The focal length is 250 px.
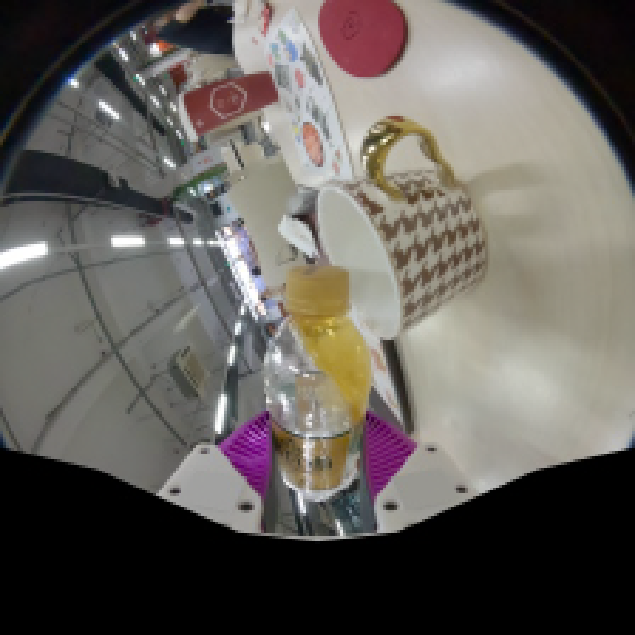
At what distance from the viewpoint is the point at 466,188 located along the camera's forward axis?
8.6cm

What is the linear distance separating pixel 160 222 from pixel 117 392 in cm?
475.9

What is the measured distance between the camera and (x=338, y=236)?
0.136 meters

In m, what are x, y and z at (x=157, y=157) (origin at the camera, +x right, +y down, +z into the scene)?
(-4.789, -4.701, 4.888)

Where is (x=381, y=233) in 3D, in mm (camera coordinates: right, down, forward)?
(20, -27, 76)

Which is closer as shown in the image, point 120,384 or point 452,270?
point 452,270

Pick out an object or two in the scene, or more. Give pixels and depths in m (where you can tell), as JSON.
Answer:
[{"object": "pale table", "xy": [483, 86]}, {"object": "small printed card", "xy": [307, 128], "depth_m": 0.210}, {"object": "gold handle", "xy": [401, 140]}, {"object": "red box", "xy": [239, 100]}, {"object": "houndstooth mug", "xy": [426, 236], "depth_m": 0.079}, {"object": "clear plastic bottle", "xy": [316, 378]}]

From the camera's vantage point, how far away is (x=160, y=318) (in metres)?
4.434

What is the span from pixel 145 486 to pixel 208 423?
220.1 centimetres

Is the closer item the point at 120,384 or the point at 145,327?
the point at 120,384

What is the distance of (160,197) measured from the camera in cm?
503.5

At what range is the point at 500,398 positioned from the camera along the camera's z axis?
11.7 centimetres

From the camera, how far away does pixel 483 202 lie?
0.081 meters

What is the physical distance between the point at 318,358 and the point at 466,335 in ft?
0.336

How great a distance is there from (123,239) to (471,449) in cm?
426.7

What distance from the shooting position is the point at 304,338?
0.319 feet

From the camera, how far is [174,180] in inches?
198.01
